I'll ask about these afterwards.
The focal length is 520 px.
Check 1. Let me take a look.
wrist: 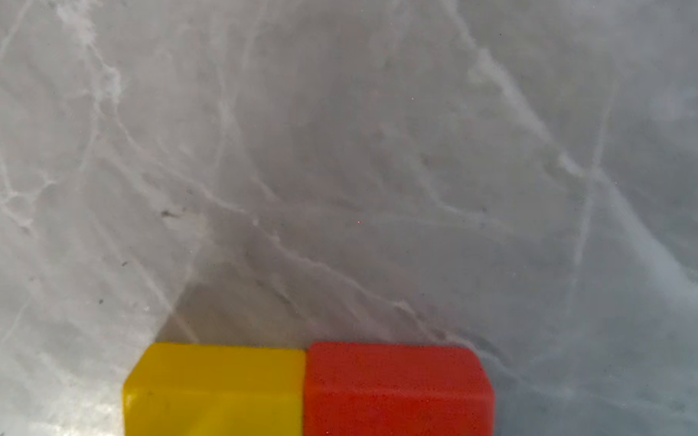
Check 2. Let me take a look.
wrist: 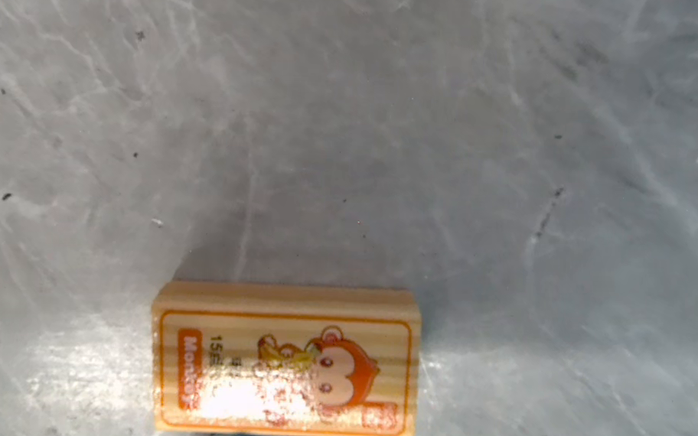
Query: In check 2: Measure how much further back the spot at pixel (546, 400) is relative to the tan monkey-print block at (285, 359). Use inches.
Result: 0.9 in
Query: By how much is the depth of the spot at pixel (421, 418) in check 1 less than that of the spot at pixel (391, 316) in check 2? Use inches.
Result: 1.3 in
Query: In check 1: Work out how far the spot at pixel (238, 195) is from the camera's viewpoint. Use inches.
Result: 3.6 in
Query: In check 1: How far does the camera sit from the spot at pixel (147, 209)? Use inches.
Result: 3.6 in
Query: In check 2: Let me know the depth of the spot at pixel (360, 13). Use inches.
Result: 4.6 in
